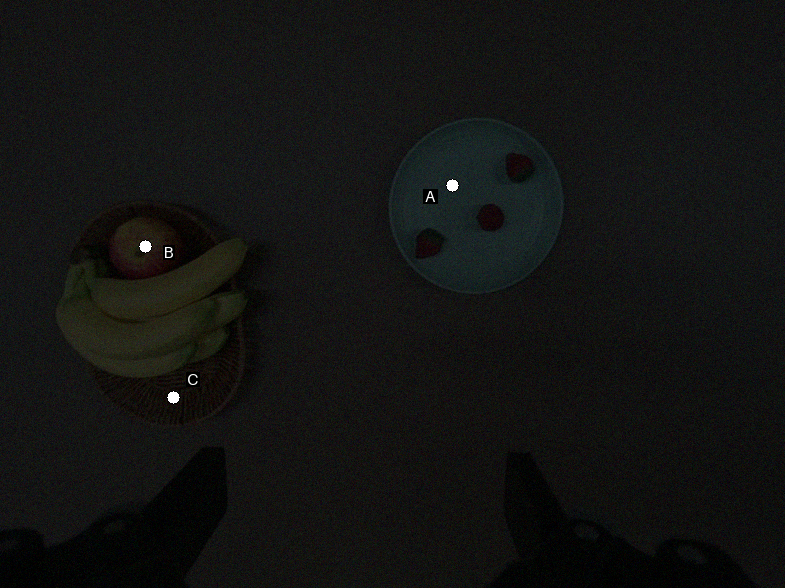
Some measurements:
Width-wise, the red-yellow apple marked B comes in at 0.075 meters.
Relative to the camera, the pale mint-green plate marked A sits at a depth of 0.557 meters.
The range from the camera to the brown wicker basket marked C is 0.605 meters.
